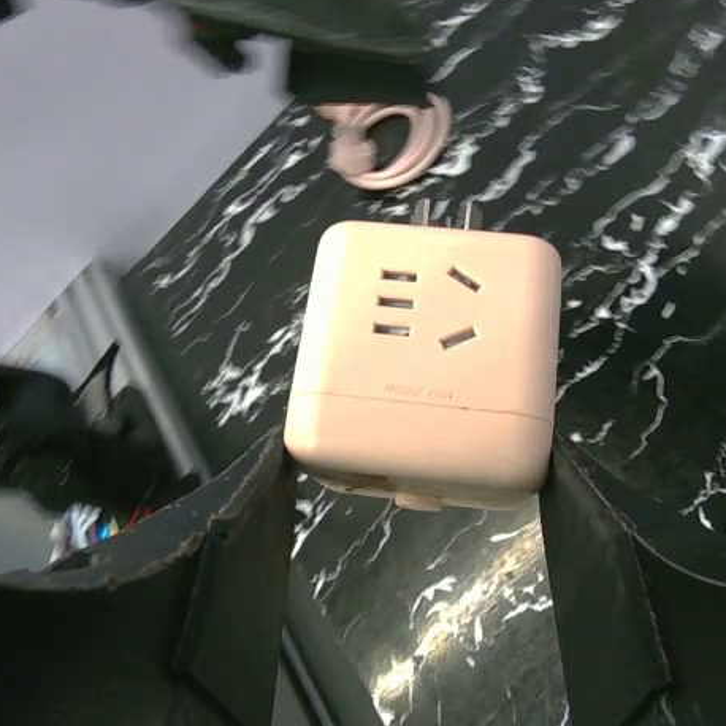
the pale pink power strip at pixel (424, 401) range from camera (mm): 124
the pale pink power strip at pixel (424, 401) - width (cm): 5.5
